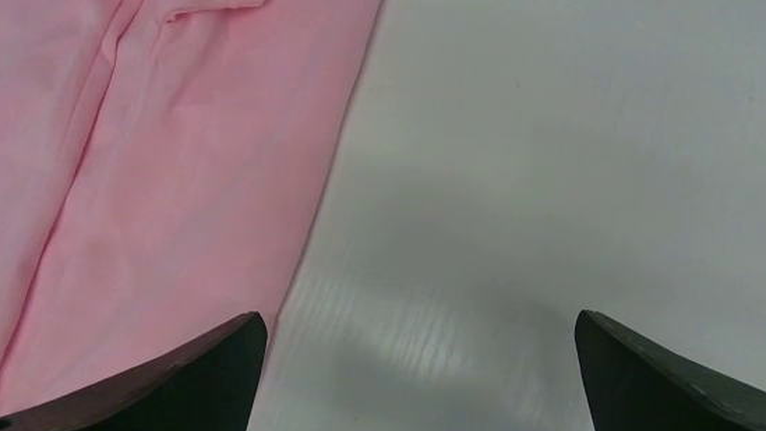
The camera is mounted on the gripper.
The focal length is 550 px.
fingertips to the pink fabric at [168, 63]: 6.9 inches.
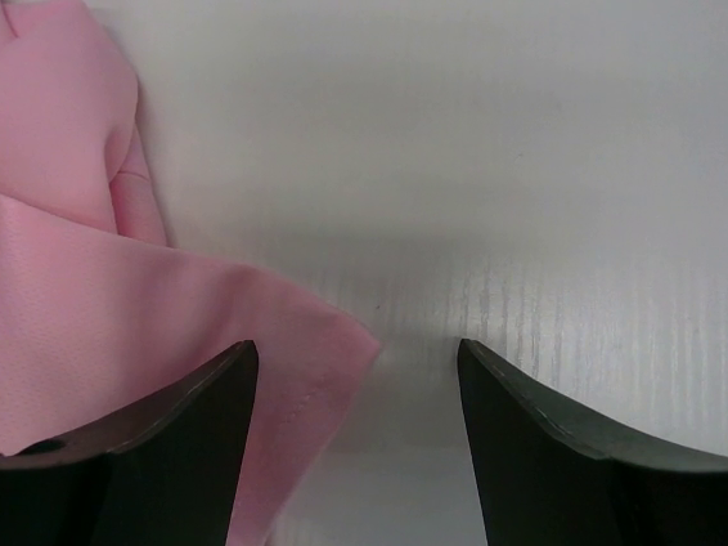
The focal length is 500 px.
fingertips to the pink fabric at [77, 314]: 3.0 inches.
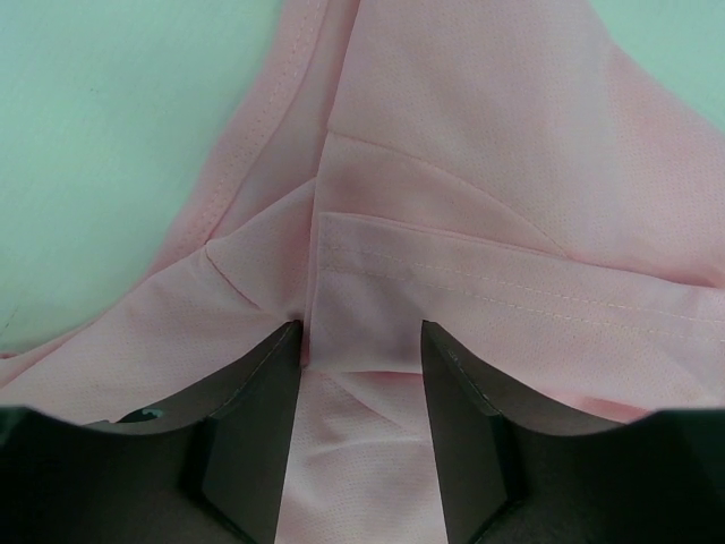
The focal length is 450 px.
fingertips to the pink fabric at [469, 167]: 2.7 inches.
